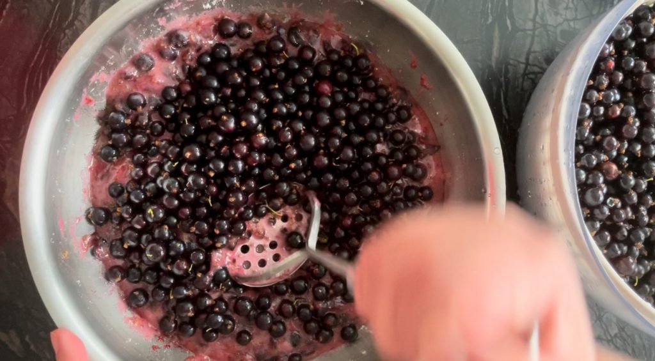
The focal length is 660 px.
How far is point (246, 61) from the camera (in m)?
0.382
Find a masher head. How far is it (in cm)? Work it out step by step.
Pixel: (273, 254)
Opposite edges: (235, 279), (320, 220)
Size in pixels = √((320 − 235)² + (279 − 220)²) = 103 px
Actual size ≈ 6.2 cm
Distance from the camera = focal length × actual size ÷ size in pixels = 660 × 6.2 ÷ 103 = 39.7 cm
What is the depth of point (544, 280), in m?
0.270
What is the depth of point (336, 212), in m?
0.395
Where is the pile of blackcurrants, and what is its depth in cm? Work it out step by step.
Pixel: (254, 177)
Opposite edges: (126, 298), (378, 78)
Size in pixels = √((378 − 126)² + (298 − 78)²) = 335 px
Actual size ≈ 19.2 cm
Distance from the camera = focal length × actual size ÷ size in pixels = 660 × 19.2 ÷ 335 = 37.8 cm
